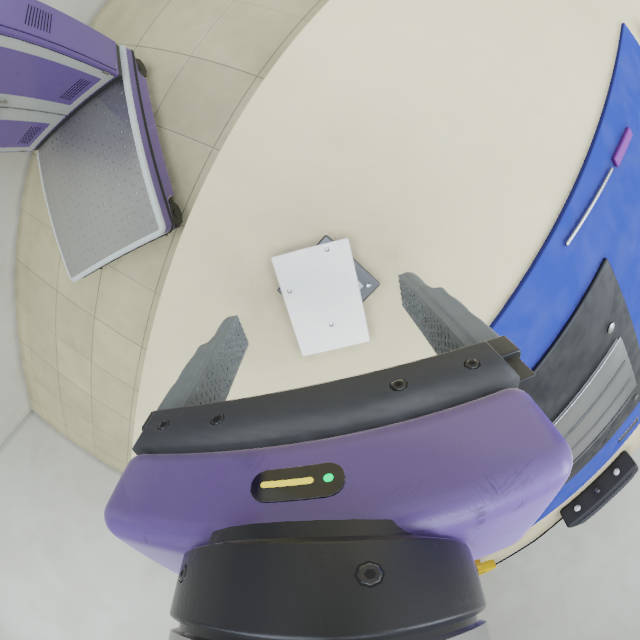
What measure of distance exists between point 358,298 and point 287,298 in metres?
0.056

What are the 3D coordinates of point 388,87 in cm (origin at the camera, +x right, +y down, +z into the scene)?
(5.2, -17.7, 15.6)

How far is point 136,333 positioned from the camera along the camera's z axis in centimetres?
106.4

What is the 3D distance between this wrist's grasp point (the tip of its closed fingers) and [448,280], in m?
0.120

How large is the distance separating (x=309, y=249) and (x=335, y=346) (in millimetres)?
86

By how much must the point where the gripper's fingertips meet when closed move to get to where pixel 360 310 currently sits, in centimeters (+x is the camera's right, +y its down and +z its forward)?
(3.3, -0.1, 3.9)

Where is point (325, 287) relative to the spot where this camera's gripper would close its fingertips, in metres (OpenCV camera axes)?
(0.004, -0.019, 0.031)

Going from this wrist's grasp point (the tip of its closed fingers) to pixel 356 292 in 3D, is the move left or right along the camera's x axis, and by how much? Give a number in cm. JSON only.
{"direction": "right", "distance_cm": 2.9}

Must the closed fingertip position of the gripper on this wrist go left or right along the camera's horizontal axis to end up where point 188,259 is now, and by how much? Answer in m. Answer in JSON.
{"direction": "left", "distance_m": 0.109}

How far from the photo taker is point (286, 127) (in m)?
0.170

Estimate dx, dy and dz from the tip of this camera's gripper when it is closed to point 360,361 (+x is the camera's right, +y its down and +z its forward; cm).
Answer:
(3.7, 4.5, 6.8)

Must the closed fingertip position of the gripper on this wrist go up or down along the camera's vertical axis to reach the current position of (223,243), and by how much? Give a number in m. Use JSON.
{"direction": "up", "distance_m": 0.054}

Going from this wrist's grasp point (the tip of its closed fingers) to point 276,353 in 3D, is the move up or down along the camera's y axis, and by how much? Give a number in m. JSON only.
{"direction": "down", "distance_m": 0.037}

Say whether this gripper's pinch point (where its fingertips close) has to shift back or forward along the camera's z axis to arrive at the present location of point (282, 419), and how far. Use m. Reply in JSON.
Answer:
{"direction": "back", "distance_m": 0.119}

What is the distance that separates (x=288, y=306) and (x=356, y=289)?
0.183ft

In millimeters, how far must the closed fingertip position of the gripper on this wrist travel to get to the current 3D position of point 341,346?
63

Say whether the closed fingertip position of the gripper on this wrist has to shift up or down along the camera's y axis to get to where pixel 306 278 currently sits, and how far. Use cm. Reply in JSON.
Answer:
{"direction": "up", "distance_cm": 2.6}

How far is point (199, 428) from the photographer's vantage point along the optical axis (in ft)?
0.228

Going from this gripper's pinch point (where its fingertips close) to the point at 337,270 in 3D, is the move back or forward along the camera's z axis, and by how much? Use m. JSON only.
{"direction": "forward", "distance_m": 0.025}

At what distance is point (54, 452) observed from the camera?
1.276 metres
